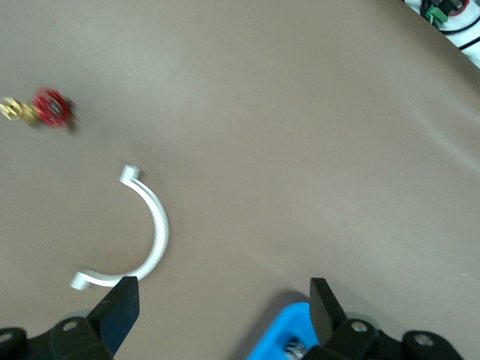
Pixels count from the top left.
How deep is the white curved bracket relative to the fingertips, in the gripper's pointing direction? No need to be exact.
Roughly 25 cm.
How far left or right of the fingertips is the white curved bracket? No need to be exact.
Roughly 22 cm to the left.
